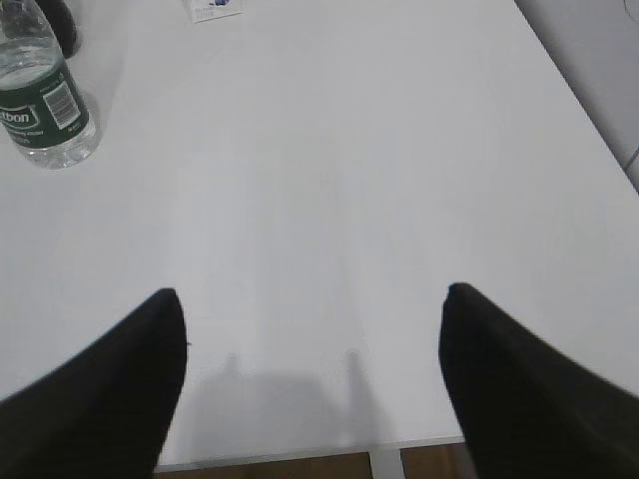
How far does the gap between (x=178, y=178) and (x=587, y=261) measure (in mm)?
288

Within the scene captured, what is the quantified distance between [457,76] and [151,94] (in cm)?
26.4

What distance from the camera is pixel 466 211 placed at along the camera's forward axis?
345mm

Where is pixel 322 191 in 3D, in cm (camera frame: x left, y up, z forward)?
(-0.1, 2.2, 35.6)

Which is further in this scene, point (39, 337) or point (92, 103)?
point (92, 103)

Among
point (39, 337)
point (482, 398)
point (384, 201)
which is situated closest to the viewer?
point (482, 398)

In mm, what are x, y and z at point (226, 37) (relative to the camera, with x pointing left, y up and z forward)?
(90, 174, 464)

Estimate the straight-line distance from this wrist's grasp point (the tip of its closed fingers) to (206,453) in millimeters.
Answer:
175

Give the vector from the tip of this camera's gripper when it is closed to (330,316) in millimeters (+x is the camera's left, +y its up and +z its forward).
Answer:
(-7, -33, 177)

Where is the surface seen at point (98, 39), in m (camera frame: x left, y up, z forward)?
(0.209, 0.170, 0.462)

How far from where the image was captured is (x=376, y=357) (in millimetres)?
284

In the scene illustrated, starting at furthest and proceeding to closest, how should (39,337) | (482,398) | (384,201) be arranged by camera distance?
(384,201) > (39,337) > (482,398)

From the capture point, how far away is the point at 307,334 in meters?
0.292

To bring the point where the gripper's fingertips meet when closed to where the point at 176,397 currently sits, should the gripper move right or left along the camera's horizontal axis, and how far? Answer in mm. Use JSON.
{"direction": "left", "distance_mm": 32}

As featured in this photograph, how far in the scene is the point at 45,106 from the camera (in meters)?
0.329

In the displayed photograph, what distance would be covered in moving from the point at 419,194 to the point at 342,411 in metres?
0.162

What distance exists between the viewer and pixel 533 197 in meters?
0.352

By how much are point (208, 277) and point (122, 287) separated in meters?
0.053

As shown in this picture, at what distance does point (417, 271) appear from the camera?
317 millimetres

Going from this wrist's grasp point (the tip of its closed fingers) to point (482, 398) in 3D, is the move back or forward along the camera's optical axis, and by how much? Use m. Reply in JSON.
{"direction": "back", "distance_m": 0.023}

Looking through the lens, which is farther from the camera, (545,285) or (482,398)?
(545,285)

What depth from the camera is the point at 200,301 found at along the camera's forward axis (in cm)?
30.5

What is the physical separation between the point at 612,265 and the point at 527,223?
0.057m

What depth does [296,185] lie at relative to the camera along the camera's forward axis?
1.179 ft

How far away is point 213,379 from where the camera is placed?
277 mm

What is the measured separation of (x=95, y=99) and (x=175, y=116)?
73 mm

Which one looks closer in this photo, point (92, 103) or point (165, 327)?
point (165, 327)
